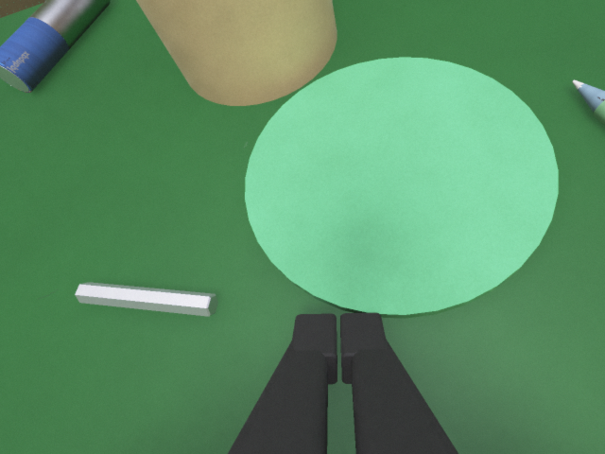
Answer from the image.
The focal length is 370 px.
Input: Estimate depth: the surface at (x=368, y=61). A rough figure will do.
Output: around 15 cm
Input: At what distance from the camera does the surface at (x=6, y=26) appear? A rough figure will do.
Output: around 22 cm
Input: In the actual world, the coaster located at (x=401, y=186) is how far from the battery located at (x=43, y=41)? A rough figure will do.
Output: around 18 cm
